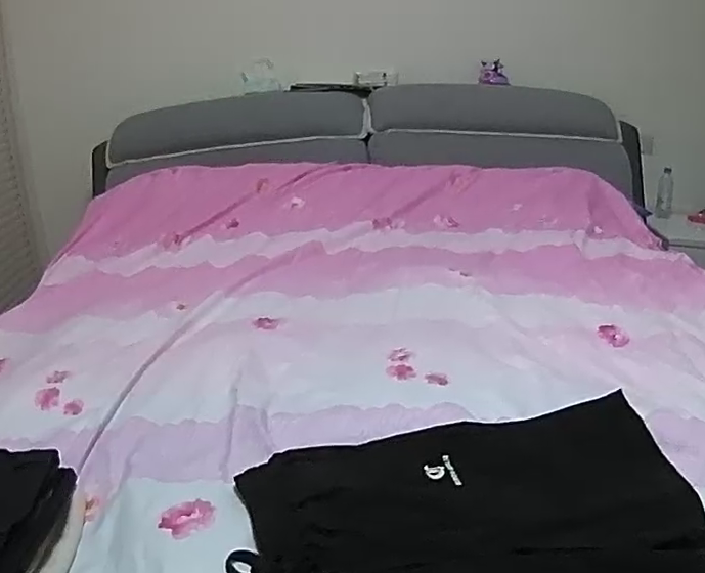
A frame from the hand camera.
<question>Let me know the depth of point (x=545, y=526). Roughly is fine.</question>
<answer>roughly 62cm</answer>
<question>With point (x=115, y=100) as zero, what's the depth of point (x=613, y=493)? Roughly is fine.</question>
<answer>roughly -165cm</answer>
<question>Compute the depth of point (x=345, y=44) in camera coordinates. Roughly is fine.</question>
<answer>roughly 227cm</answer>
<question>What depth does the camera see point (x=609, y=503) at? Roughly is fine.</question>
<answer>roughly 65cm</answer>
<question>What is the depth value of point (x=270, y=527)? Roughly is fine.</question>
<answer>roughly 63cm</answer>
